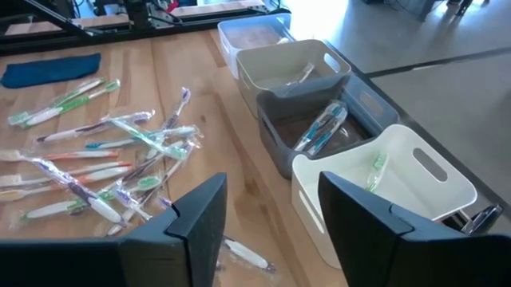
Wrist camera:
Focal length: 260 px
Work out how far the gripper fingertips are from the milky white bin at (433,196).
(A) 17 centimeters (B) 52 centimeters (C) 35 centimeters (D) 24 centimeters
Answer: (C) 35 centimeters
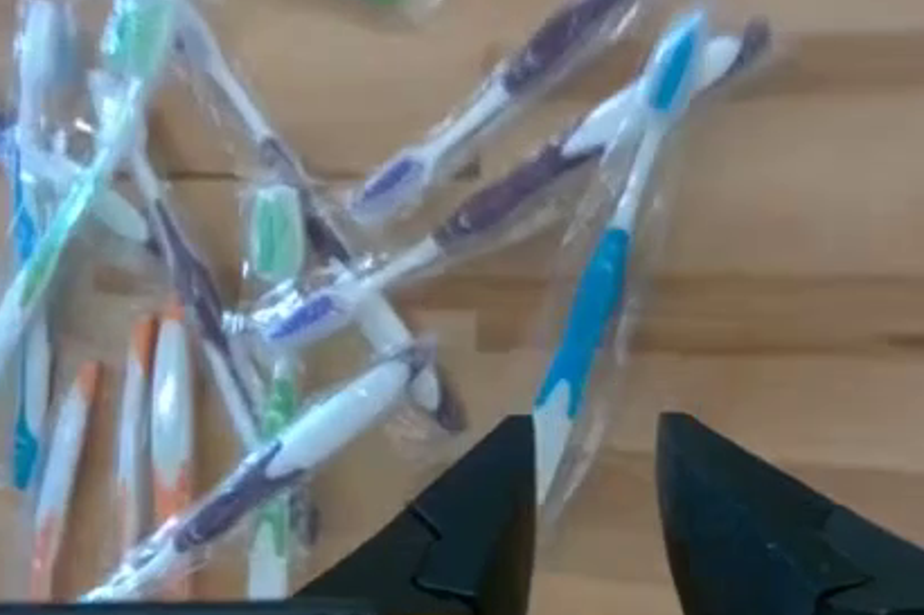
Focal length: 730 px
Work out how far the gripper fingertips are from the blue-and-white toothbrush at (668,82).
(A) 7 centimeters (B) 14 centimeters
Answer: (B) 14 centimeters
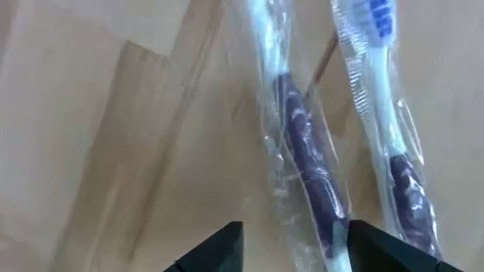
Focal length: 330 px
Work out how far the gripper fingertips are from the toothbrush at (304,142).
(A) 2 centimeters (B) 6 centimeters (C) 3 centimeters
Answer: (C) 3 centimeters
